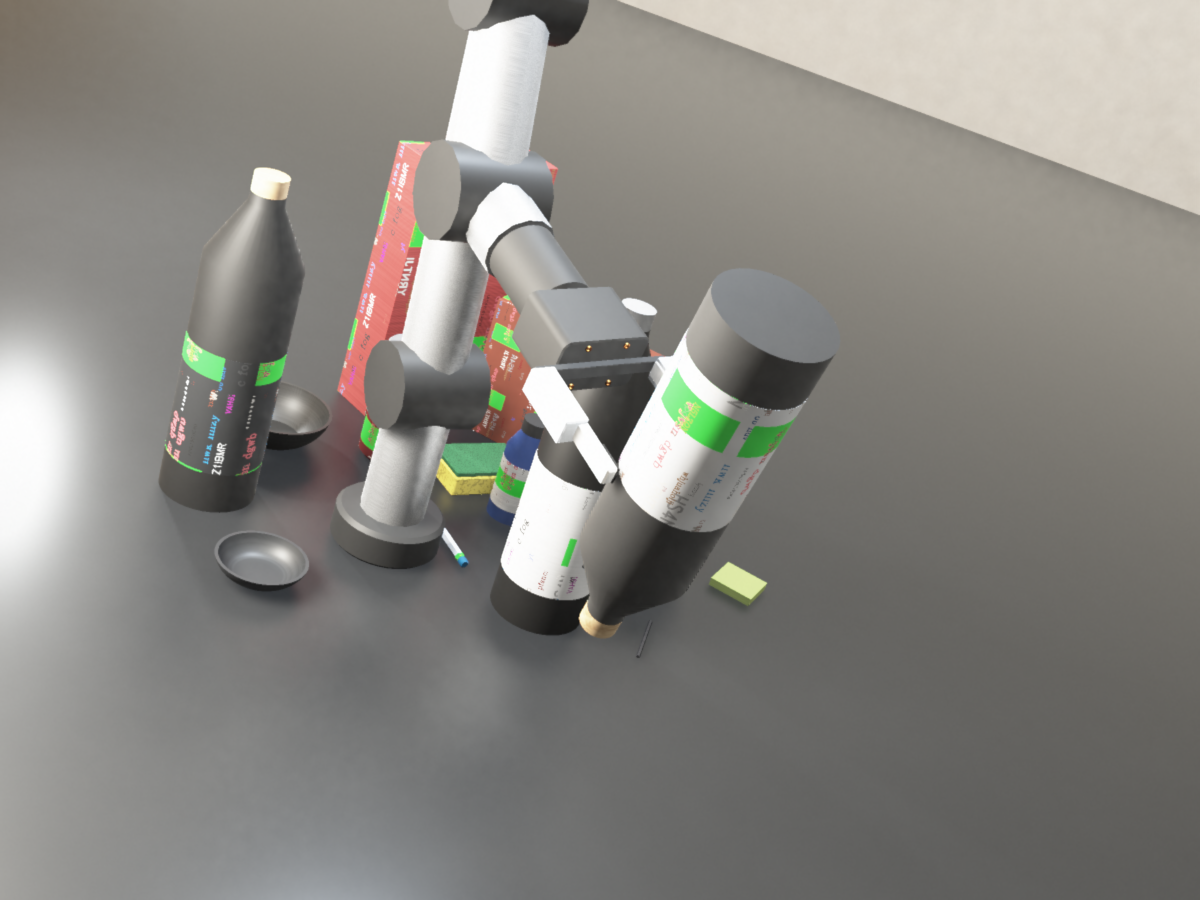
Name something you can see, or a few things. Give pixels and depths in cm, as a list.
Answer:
- sponge (470, 467): 144.0 cm
- tile (738, 584): 144.0 cm

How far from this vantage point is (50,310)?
1520 millimetres

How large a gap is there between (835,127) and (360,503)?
2751mm

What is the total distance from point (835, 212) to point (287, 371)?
167.2 cm

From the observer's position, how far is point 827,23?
4359 millimetres

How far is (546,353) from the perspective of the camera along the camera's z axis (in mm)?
1014

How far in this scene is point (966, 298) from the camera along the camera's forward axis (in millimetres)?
2679

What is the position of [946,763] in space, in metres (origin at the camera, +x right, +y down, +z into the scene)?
(0.317, 0.287, 1.287)

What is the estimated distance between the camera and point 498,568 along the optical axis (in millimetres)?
1291

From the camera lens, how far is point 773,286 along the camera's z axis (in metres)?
0.892

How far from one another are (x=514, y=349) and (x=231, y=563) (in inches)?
17.19

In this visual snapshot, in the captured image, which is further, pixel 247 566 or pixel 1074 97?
pixel 1074 97

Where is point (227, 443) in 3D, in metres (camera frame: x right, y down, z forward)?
(-0.330, -0.006, 1.247)

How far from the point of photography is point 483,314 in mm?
1565

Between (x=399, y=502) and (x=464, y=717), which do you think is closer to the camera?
(x=464, y=717)

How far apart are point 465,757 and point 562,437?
28.9cm

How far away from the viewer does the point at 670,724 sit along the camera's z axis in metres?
1.210
